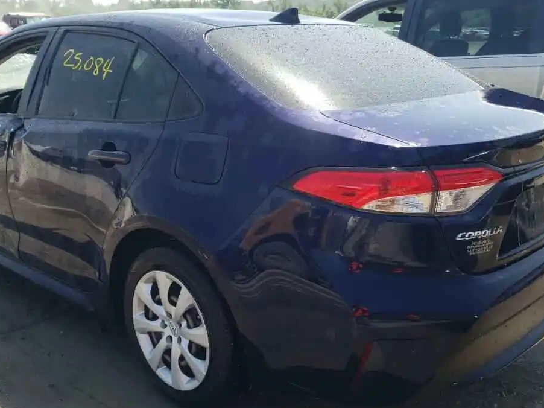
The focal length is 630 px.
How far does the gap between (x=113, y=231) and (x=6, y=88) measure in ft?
7.89

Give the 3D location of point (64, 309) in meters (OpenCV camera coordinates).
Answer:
(-1.26, 0.64, 3.74)

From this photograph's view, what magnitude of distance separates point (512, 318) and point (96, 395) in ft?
6.04

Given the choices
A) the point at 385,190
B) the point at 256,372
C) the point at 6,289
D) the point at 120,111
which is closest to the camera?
the point at 385,190

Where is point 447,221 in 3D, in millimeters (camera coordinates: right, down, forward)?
(568, 56, 2076)

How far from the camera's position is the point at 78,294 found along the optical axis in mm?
3138

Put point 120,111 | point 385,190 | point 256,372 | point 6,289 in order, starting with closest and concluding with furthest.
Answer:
point 385,190
point 256,372
point 120,111
point 6,289

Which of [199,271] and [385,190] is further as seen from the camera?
[199,271]

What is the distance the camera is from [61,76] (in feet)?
10.5

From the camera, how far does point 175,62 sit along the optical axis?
8.77ft

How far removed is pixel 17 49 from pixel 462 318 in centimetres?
290

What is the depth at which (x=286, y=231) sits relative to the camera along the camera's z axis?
217 cm

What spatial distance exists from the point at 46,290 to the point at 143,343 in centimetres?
86

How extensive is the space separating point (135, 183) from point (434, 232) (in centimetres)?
125

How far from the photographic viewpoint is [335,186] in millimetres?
2091

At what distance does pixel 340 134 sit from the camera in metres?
2.15

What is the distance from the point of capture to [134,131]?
2.72m

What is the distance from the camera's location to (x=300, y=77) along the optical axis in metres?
2.54

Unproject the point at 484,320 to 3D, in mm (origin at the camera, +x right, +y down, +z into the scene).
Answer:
(702, 385, 2119)

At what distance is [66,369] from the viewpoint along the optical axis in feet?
10.2

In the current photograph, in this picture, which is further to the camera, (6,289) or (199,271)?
(6,289)

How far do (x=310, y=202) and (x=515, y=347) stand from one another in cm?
98
